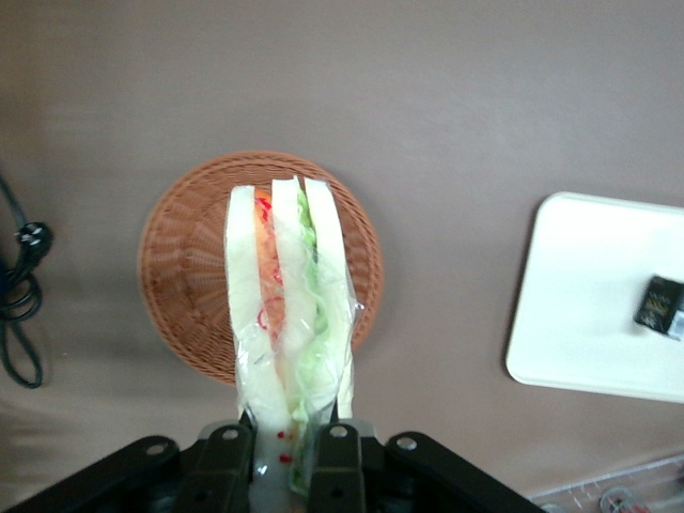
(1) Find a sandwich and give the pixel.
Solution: (286,309)
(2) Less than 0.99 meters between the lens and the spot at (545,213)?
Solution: yes
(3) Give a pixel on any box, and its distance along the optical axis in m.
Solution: (659,304), 0.538 meters
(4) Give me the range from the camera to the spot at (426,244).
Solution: roughly 0.551 meters
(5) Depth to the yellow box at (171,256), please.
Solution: not in the image
